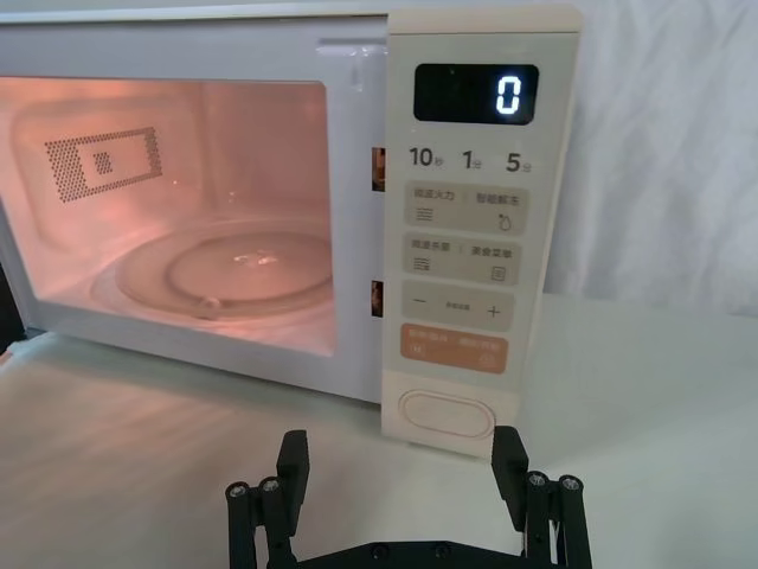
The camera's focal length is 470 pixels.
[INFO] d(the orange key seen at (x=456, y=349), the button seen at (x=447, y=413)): 5 cm
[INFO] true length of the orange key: 6 cm
